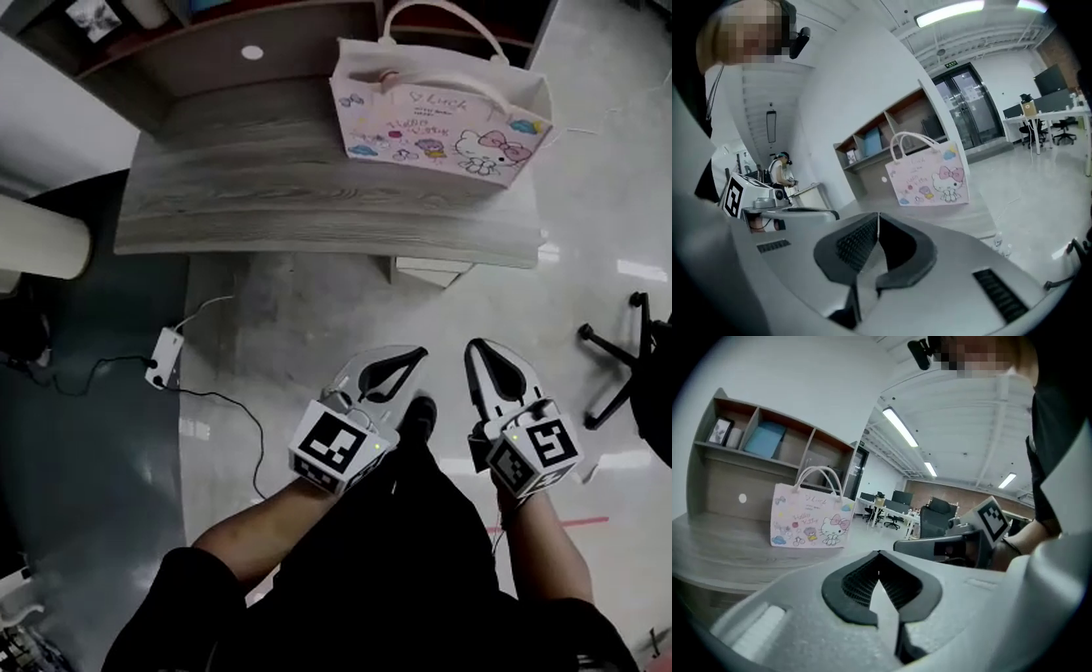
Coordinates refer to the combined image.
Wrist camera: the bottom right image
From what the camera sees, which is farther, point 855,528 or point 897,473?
point 897,473

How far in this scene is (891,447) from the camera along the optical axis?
3183 mm

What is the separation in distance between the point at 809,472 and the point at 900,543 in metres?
0.350

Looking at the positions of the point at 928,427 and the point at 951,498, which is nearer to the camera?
the point at 928,427

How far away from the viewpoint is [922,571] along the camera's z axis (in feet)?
0.199

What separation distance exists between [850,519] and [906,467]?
4.999m

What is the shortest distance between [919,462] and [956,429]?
2.392 metres

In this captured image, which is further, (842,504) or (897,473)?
(897,473)

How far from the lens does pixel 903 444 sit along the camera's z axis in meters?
3.028

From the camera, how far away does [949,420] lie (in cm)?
146.1

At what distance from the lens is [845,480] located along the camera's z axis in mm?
574

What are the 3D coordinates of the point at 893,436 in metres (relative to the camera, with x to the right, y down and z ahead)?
(0.361, -2.059, 2.706)

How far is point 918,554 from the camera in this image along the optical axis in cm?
12.4

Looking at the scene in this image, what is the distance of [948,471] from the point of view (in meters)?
3.875

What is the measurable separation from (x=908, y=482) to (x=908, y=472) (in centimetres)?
69.8

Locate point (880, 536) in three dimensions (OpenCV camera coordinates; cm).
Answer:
(-2.3, 95.7, 273.1)

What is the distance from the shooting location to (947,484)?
4.546 meters
